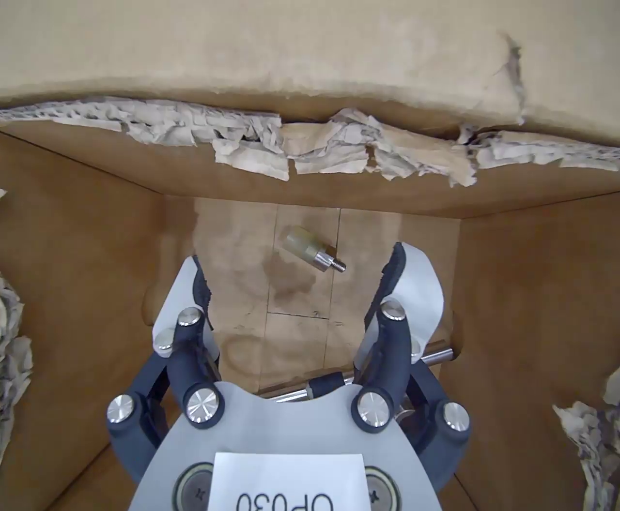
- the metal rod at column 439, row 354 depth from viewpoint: 208 mm
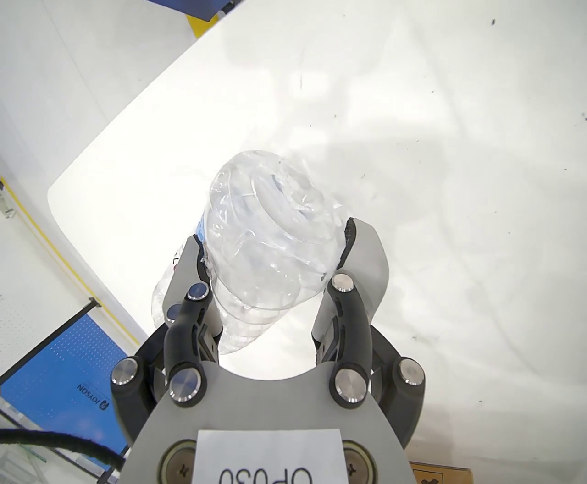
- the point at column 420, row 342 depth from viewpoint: 136 mm
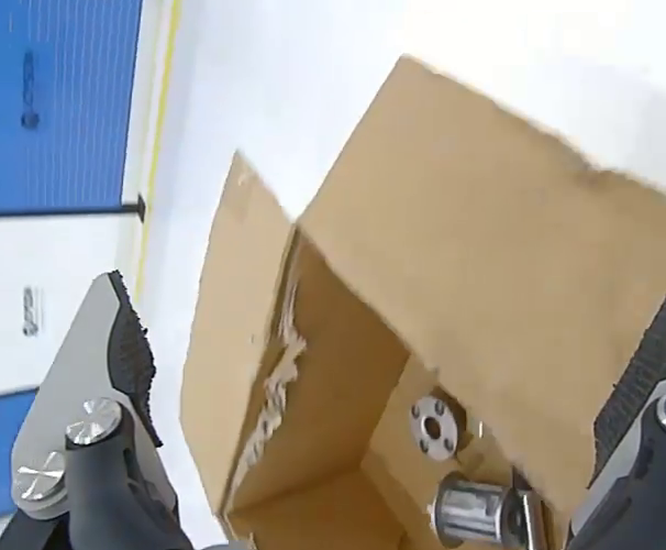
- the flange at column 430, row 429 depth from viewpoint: 457 mm
